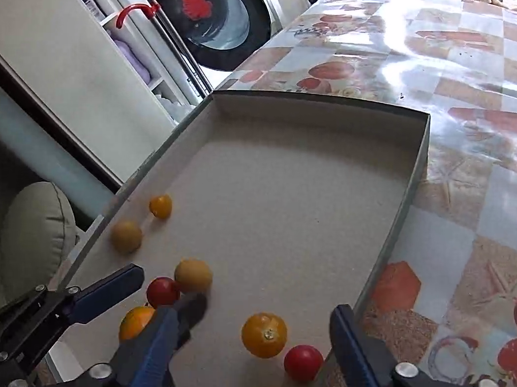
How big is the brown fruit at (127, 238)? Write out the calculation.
True size ≈ 2.8 cm
Edges: (116, 222), (135, 250)
Size in the image = √((135 − 116)² + (250 − 222)²) = 34 px
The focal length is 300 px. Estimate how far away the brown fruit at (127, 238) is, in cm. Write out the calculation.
Distance from the camera = focal length × true size / size in the image = 300 × 2.8 / 34 = 24.7 cm
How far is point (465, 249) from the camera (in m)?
0.147
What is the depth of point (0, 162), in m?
0.639
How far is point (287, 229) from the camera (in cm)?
20.2
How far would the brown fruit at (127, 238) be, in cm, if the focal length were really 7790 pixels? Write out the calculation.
Distance from the camera = focal length × true size / size in the image = 7790 × 2.8 / 34 = 641.5 cm
